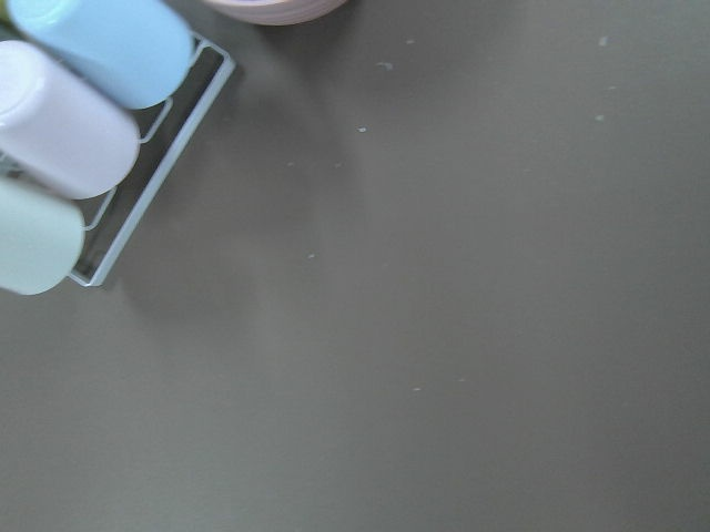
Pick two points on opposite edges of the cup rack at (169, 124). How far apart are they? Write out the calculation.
True size ≈ 23.0 cm
Edge pixels: (69, 275), (211, 42)
Apparent size = sqrt((211 - 69)^2 + (275 - 42)^2) = 273 px
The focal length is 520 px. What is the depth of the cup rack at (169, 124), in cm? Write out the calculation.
Depth = focal length * true size / apparent size = 520 * 23.0 / 273 = 43.8 cm
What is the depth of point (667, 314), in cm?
38.5
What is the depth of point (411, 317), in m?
0.41
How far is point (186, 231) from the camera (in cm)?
43.4
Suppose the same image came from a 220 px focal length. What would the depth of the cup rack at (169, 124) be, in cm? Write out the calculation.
Depth = focal length * true size / apparent size = 220 * 23.0 / 273 = 18.5 cm
